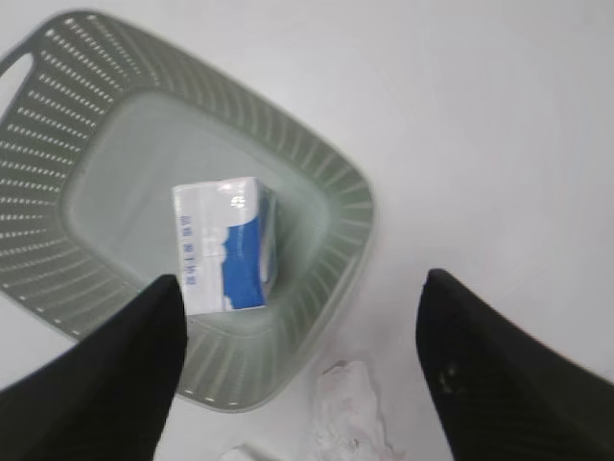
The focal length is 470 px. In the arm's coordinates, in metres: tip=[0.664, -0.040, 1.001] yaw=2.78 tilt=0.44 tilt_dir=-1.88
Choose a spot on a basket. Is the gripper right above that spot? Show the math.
Basket: pixel (118, 119)
Going straight down, the gripper lands at: (306, 256)
Gap right in the image ≈ -0.119 m
Gap up in the image ≈ 0.088 m
Image right, in the arm's axes = (cos(yaw), sin(yaw)) = (cos(2.78), sin(2.78)) = (-0.935, 0.354)
Image up, in the arm's axes = (-sin(yaw), cos(yaw)) = (-0.354, -0.935)
Move = gap right × image right + gap up × image up = -0.119 × (-0.935, 0.354) + 0.088 × (-0.354, -0.935) = (0.080, -0.124) m
New position = tip + move = (0.664, -0.040) + (0.080, -0.124) = (0.744, -0.164) m
Distance to move = √(0.080² + (-0.124)²) = 0.148 m
Lined up (within 0.02 m)? 0.148 ≥ 0.02, so no
